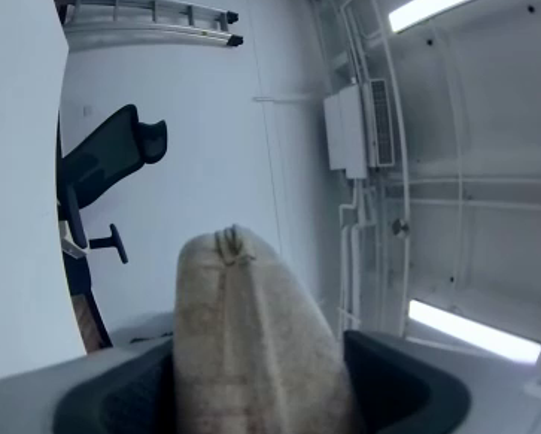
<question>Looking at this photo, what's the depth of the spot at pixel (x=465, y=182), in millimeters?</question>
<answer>1720 mm.</answer>
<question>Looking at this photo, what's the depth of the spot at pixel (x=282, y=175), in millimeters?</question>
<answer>2347 mm.</answer>
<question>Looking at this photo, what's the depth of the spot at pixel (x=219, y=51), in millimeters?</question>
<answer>1918 mm.</answer>
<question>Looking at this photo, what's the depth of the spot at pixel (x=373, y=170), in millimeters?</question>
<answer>2229 mm.</answer>
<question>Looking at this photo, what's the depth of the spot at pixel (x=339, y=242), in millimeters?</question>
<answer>2787 mm.</answer>
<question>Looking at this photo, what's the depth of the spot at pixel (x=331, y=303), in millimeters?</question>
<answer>2836 mm.</answer>
